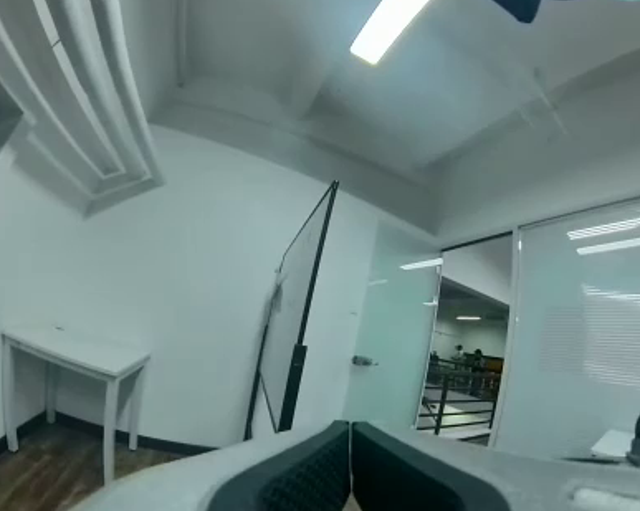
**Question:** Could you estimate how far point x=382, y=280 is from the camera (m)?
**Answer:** ~2.41 m

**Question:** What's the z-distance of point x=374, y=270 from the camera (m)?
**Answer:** ~2.41 m

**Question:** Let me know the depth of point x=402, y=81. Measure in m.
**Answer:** ~2.25 m

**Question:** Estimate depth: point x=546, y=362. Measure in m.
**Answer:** ~1.28 m

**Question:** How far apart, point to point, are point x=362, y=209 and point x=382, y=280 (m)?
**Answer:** ~0.75 m

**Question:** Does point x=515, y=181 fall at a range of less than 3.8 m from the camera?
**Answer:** yes

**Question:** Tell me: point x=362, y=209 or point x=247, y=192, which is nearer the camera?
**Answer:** point x=247, y=192

